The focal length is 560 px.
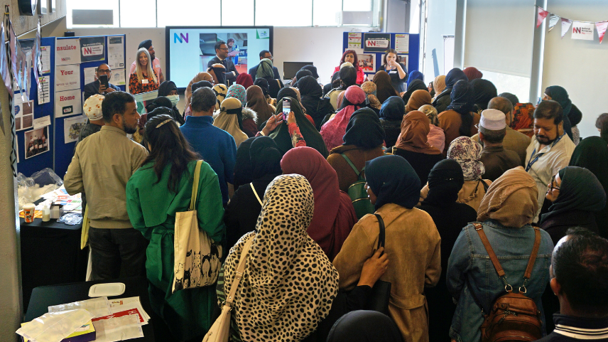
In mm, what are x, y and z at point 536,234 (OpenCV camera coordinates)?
(1078, 293, 2553)

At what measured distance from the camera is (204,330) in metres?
3.49

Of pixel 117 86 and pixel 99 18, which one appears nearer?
pixel 117 86

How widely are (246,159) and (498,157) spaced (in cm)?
183

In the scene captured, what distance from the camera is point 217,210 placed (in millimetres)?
3309

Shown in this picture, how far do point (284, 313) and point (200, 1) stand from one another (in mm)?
11165

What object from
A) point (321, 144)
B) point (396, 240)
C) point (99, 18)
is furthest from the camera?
point (99, 18)

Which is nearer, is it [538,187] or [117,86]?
[538,187]

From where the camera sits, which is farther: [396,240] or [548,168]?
[548,168]

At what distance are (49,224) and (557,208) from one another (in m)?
3.34

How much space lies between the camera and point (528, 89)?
11.0 meters

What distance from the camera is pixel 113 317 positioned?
9.07 ft

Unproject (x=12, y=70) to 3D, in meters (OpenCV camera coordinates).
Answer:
(-1.27, -0.44, 2.53)

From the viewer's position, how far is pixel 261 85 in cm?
730

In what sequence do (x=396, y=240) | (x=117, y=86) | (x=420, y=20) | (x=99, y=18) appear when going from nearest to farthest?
(x=396, y=240) → (x=117, y=86) → (x=99, y=18) → (x=420, y=20)

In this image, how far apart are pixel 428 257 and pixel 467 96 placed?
125 inches

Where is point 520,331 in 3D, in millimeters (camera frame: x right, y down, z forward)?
(924, 684, 2358)

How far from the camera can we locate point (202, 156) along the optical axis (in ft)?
13.9

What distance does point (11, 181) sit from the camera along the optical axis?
8.75 feet

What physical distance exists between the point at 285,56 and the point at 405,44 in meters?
3.34

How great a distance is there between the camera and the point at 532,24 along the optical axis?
10720 millimetres

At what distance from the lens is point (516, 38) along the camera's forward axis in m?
11.3

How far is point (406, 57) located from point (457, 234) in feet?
31.2
